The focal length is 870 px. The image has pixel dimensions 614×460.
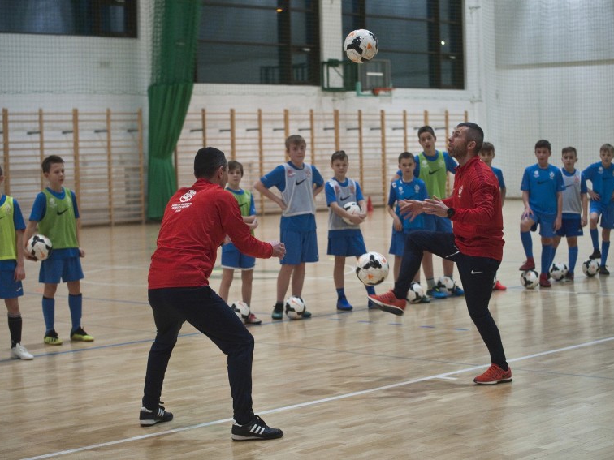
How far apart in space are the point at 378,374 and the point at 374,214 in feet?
57.0

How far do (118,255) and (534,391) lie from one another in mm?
10536

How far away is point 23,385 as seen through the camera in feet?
19.7

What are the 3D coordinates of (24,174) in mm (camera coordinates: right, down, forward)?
(-6582, -1307, 20387)

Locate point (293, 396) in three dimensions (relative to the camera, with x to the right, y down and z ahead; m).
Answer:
(-0.08, 1.05, 5.49)

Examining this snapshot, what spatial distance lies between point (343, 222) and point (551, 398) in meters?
4.13

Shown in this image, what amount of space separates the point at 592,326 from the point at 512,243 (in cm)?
803

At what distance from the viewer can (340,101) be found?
82.9 feet

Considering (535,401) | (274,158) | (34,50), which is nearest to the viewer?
(535,401)

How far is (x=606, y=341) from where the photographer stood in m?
6.93

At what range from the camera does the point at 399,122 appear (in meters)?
26.3

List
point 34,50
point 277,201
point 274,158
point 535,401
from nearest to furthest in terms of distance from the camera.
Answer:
point 535,401 → point 277,201 → point 34,50 → point 274,158

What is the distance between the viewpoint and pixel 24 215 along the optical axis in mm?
20106

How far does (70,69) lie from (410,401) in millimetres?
17532

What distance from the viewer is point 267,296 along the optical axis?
405 inches

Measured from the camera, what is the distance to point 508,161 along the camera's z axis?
2800cm

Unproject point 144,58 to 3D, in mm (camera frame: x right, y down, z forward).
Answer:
(-4089, -4324, 21945)

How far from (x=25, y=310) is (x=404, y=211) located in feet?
18.5

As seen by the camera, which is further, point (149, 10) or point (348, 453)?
point (149, 10)

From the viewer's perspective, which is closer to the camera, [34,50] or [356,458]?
[356,458]

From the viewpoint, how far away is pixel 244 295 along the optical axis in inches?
336

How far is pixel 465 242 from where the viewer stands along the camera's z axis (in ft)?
18.7

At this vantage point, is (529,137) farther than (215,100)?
Yes
